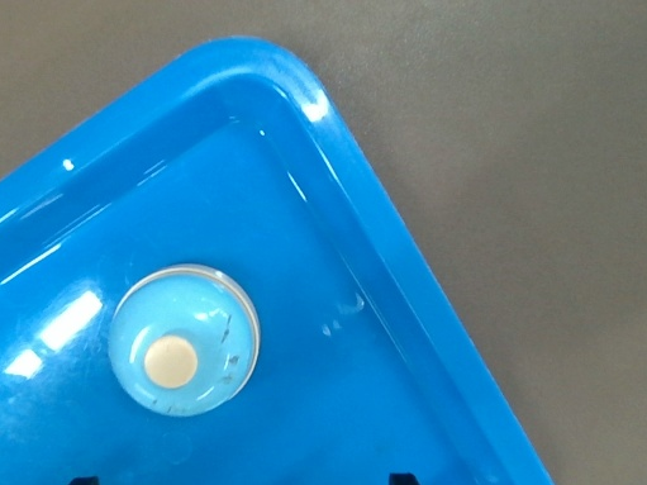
* **lateral and vertical end effector move to the tray seen at x=227, y=165:** Left: 0.010 m, up: 0.114 m.
* **gripper advance to level with the tray seen at x=227, y=165:** 0.061 m.
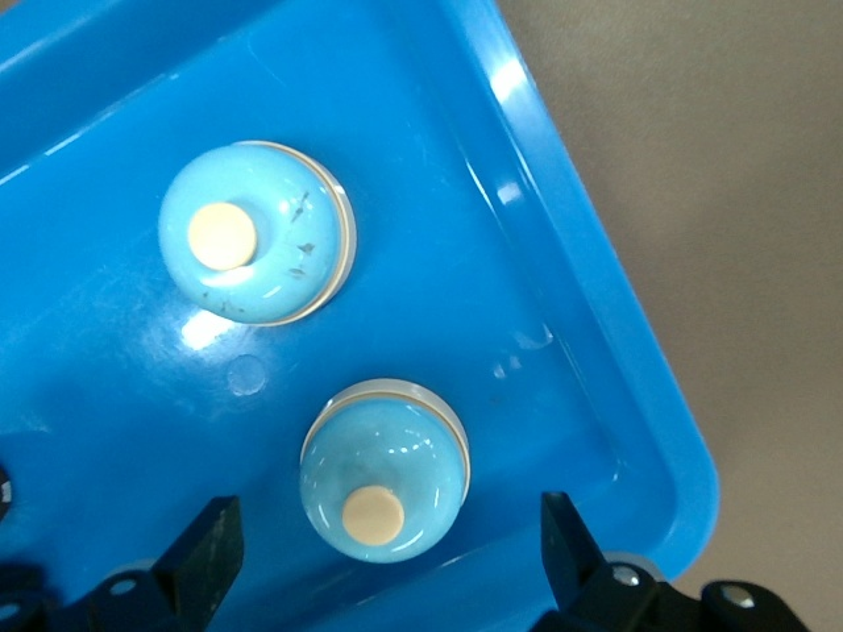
* **lateral and vertical end effector move to the tray seen at x=148, y=407:** Left: 0.099 m, up: 0.019 m.
* **gripper advance to level with the tray seen at x=148, y=407:** 0.042 m.
